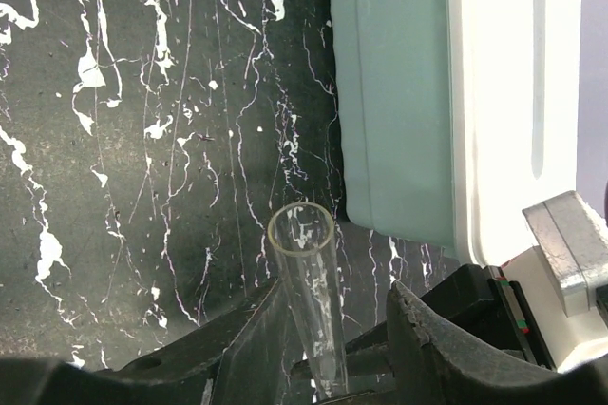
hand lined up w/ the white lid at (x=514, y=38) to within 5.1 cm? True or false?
false
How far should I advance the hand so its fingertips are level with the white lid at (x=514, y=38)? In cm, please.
20.9
